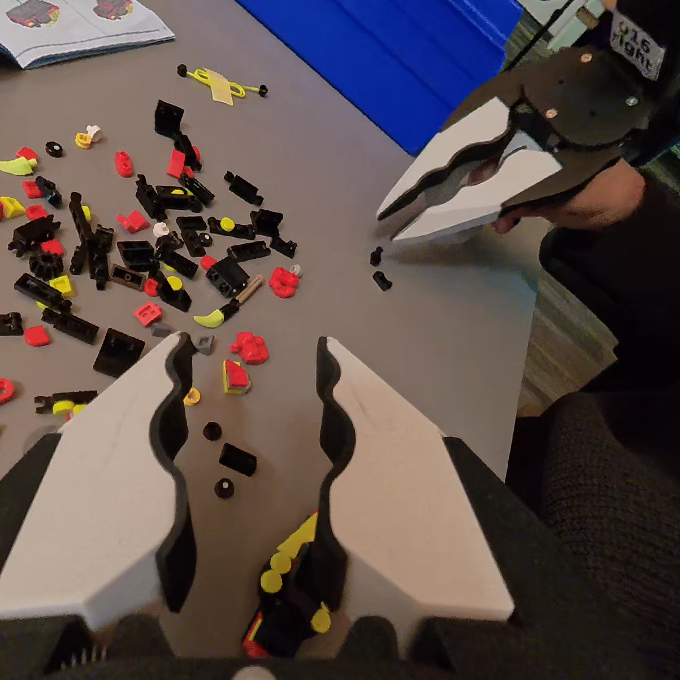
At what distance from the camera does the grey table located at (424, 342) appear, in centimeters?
About 32.2 centimeters.
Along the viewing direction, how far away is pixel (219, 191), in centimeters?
27.9 centimeters.
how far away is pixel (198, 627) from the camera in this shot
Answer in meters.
Somewhere near 0.146 meters.
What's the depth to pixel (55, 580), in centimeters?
5.6 centimeters, roughly.
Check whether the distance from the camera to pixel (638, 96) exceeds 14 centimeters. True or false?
true
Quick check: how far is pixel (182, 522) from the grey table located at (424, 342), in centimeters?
Roughly 26.6 centimeters in a straight line.
